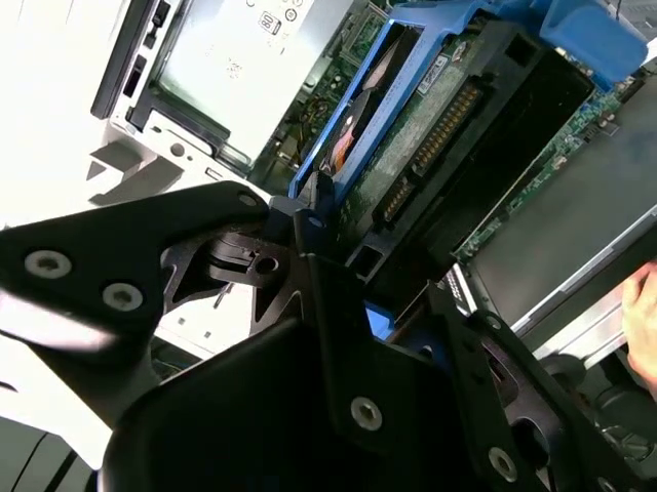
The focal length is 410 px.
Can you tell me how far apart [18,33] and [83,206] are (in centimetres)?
18.0

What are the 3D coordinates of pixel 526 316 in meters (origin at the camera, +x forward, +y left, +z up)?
(0.311, -0.153, -0.056)

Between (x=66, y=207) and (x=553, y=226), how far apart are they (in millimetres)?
522

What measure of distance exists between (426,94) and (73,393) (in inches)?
4.64

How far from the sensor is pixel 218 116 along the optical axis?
0.853ft

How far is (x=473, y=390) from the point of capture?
85 mm

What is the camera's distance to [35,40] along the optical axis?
15.19 inches

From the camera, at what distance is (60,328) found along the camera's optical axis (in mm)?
63

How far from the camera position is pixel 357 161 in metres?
0.149

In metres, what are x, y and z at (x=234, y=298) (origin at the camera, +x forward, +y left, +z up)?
(0.521, 0.119, -0.070)

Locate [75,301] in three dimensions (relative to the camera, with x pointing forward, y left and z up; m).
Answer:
(0.064, 0.040, -0.009)

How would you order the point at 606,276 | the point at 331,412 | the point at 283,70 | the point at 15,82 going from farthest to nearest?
the point at 15,82 > the point at 606,276 > the point at 283,70 > the point at 331,412

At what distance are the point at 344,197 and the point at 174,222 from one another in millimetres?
75

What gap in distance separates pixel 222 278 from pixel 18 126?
0.458 m

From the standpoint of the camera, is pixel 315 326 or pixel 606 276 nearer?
pixel 315 326

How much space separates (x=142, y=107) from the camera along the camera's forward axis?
0.813ft

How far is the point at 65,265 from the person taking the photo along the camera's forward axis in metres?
0.068

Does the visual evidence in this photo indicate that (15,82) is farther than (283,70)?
Yes

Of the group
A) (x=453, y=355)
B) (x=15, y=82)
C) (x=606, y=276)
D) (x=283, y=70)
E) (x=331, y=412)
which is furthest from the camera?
(x=15, y=82)

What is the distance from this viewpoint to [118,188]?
346mm

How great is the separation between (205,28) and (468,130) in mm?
191

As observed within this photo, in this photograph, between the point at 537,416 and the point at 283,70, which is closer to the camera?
the point at 537,416

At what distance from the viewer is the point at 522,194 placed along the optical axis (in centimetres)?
42.1
